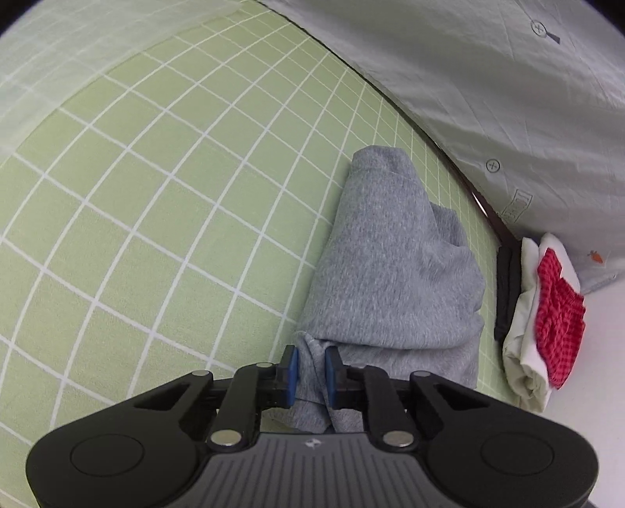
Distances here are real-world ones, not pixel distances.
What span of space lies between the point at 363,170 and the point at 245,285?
14.8 centimetres

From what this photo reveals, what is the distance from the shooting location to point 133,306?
141 millimetres

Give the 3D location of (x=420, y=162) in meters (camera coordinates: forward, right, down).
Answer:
(0.411, 0.172, -0.193)

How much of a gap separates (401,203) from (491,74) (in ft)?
1.118

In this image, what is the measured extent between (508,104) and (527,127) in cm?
5.5

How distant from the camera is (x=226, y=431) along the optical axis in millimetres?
62

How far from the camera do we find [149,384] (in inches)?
5.38

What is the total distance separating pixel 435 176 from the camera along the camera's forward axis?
434 millimetres

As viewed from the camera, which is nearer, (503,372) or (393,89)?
(393,89)

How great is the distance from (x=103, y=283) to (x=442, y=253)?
0.262m

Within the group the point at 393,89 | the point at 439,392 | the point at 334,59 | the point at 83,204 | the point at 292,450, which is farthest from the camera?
the point at 393,89

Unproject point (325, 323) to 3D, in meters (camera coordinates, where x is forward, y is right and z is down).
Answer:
(0.170, 0.008, 0.023)

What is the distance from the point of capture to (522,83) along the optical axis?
28.4 cm

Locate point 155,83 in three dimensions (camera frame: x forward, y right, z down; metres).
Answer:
(0.169, -0.127, -0.163)

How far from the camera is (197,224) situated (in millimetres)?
176

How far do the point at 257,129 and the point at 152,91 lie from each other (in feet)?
0.324

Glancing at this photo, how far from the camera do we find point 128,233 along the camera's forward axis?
146mm

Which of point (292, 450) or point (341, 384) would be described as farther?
point (341, 384)

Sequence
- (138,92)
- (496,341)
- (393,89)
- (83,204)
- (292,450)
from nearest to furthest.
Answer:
1. (292,450)
2. (83,204)
3. (138,92)
4. (393,89)
5. (496,341)

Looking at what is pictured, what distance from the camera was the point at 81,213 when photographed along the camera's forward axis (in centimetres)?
12.9

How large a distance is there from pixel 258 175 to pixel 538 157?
1.630 ft

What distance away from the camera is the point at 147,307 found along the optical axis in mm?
147

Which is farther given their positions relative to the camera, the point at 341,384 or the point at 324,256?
the point at 324,256
